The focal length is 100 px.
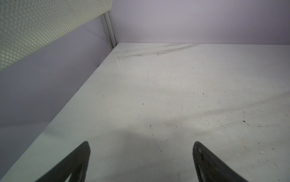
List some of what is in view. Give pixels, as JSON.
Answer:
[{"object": "two-tier white mesh shelf", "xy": [31, 28]}]

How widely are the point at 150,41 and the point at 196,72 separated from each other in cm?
24.9

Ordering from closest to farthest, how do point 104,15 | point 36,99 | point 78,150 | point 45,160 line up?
point 78,150 → point 45,160 → point 36,99 → point 104,15

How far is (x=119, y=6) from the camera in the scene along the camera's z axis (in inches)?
14.79

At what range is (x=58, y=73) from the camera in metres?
0.248

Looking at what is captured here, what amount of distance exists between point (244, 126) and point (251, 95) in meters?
0.076

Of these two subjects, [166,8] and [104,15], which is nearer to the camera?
[166,8]

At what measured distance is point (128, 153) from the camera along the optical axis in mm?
156

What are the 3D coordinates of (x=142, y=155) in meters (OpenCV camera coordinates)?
(0.000, 0.092, 0.152)

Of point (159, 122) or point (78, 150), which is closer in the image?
point (78, 150)

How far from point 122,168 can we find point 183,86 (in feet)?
0.610

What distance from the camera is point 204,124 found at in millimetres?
171

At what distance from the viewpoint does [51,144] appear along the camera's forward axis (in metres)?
0.180

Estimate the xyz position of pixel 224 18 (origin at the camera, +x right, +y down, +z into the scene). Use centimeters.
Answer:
(25.8, -20.8, 32.0)

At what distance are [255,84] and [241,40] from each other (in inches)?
8.64

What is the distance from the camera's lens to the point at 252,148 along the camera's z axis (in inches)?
5.59

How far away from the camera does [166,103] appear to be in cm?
20.8

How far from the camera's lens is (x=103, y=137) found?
17.8 centimetres
